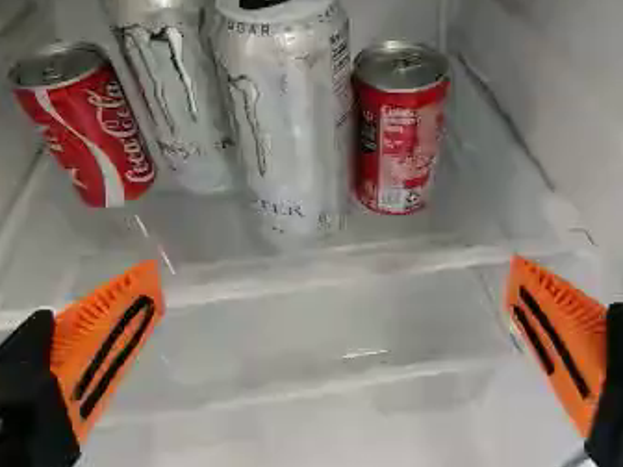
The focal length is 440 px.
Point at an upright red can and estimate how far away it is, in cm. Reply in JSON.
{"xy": [399, 134], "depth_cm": 25.7}
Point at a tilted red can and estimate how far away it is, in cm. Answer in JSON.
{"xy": [82, 126], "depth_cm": 27.2}
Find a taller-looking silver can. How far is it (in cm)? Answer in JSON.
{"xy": [282, 108], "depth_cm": 20.8}
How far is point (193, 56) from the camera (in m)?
0.249
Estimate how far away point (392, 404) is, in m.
0.558
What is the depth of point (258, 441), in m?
0.534
